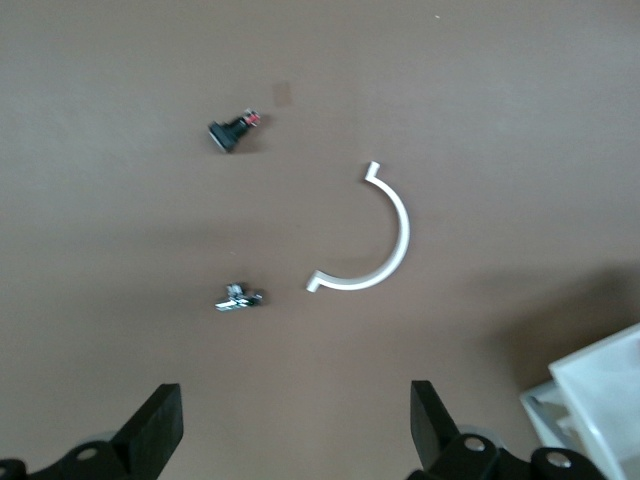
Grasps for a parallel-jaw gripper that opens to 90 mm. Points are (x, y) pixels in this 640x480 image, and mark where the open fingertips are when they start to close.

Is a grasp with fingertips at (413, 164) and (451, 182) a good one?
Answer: No

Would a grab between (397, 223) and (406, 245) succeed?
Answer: No

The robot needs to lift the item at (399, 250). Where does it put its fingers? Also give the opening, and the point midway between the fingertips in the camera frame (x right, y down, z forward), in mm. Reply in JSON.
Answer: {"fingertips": [[385, 250], [406, 260]], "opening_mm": 32, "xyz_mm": [101, 15, 538]}

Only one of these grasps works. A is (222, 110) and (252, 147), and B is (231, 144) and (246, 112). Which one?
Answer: A

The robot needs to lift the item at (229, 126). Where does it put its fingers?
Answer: [[226, 115], [250, 141]]

